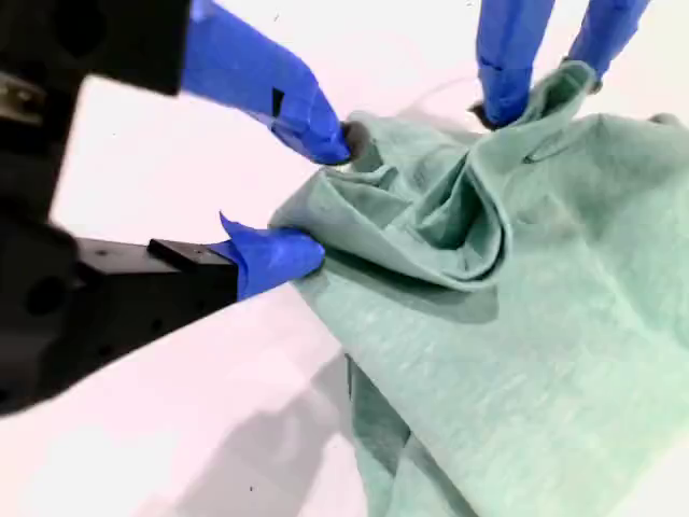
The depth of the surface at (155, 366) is 24 cm.
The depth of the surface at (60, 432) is 23 cm.
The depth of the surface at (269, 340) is 23 cm.
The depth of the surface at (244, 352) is 23 cm.
